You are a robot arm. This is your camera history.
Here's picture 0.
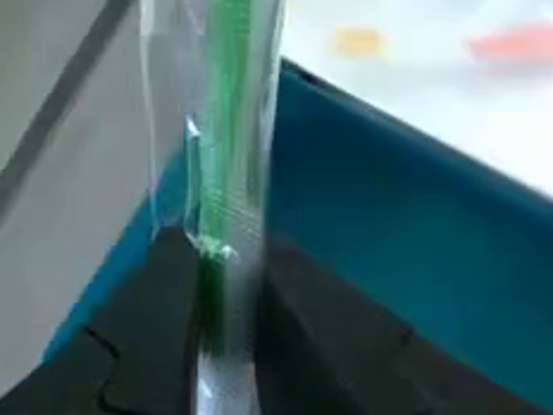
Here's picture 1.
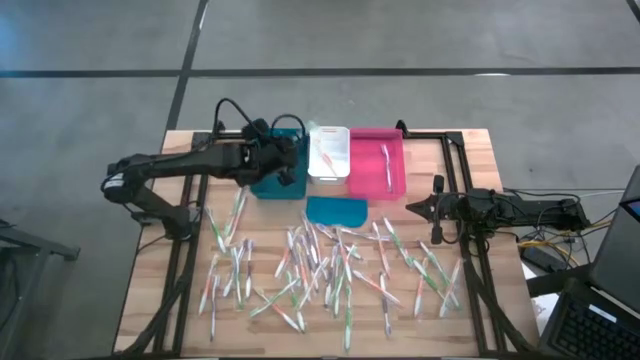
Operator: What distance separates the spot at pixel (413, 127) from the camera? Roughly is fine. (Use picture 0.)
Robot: 14 in.
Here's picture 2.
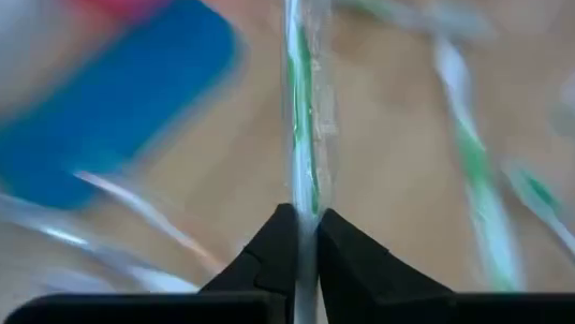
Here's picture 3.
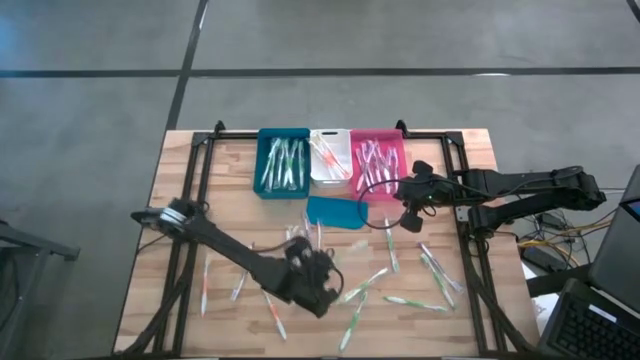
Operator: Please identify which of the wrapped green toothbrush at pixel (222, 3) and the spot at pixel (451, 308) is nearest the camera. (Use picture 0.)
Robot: The wrapped green toothbrush at pixel (222, 3).
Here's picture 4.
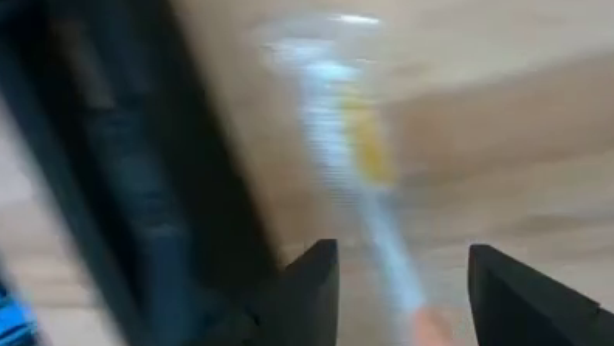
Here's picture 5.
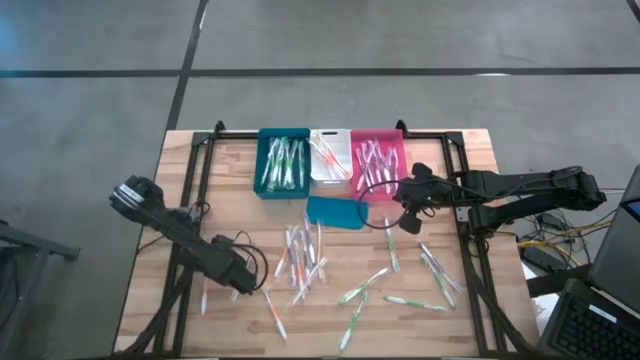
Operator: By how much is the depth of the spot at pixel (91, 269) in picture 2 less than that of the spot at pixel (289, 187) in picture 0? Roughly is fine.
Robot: 8 in.
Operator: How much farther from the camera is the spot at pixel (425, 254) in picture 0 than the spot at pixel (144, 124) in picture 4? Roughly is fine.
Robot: 9 in.
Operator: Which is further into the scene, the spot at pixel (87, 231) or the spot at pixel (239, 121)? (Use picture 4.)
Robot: The spot at pixel (87, 231).
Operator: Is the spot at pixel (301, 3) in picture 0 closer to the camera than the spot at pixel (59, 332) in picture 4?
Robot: No.
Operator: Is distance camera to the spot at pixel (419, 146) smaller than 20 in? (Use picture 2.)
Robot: Yes.
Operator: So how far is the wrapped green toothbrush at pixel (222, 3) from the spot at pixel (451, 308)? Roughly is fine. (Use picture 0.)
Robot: 11 in.
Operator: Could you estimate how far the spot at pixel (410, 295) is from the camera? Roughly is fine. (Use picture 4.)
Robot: 5 in.
